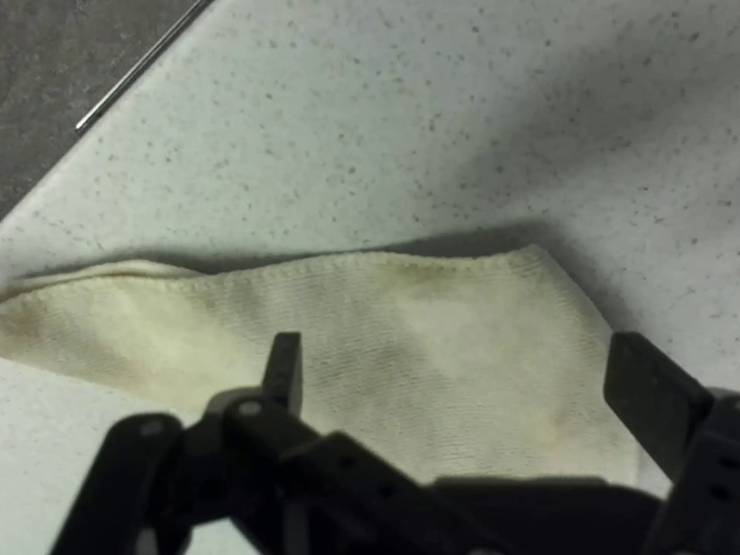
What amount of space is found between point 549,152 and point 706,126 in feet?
0.159

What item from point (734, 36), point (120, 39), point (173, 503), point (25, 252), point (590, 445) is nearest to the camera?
point (173, 503)

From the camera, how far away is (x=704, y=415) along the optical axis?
124 mm

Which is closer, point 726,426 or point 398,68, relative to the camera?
point 726,426

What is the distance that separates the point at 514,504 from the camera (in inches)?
3.62

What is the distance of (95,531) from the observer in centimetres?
8.1

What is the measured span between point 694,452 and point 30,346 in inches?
9.56

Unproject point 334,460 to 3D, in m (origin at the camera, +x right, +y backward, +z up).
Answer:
(-0.006, -0.092, -0.030)

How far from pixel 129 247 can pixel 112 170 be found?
0.033 m

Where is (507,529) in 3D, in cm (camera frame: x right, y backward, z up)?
(2.1, -8.7, -3.8)

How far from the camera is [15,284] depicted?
22.5 centimetres

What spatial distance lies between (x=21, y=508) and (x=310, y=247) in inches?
10.76

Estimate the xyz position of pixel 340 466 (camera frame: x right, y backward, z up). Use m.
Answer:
(-0.005, -0.091, -0.030)

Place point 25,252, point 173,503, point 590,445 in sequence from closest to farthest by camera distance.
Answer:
1. point 173,503
2. point 25,252
3. point 590,445

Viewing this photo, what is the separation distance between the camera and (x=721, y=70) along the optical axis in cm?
17.7

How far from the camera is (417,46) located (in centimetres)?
17.3

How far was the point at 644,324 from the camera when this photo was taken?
9.45 inches

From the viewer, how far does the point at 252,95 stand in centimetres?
18.3

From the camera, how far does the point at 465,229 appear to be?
21.2cm

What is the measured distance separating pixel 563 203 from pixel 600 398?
0.303 feet

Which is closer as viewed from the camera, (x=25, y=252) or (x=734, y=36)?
(x=734, y=36)

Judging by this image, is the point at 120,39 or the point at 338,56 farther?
the point at 120,39

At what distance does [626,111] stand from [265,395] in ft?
0.475
